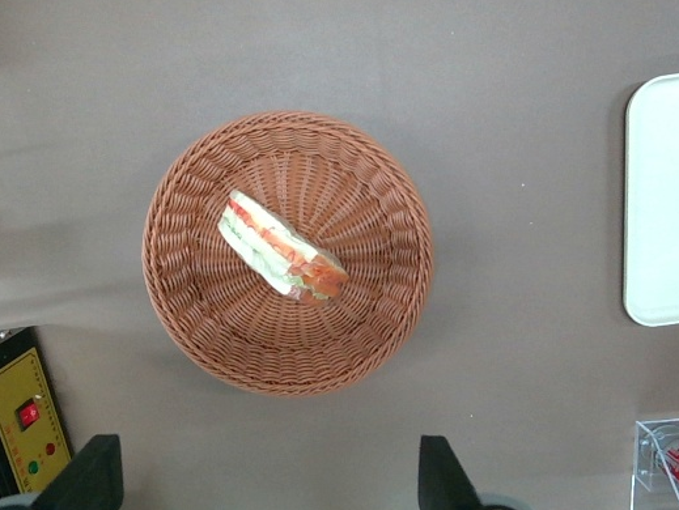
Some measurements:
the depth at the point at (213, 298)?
about 559 millimeters
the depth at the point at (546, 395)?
about 605 millimeters
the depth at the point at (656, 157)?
about 551 millimeters
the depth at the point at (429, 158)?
about 547 millimeters
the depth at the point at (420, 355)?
about 591 millimeters
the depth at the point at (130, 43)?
about 518 millimeters
